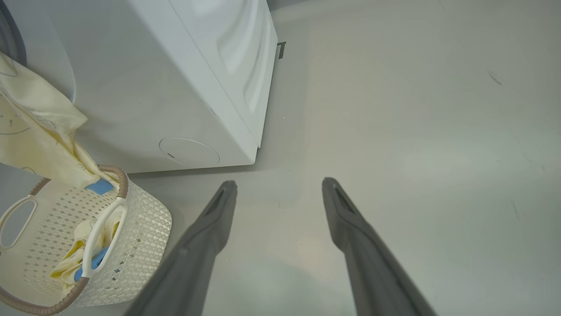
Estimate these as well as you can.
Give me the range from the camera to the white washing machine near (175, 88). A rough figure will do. 26cm.
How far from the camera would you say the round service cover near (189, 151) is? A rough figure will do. 40cm.
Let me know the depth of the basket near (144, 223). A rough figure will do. 36cm.
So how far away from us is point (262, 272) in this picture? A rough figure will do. 34cm.
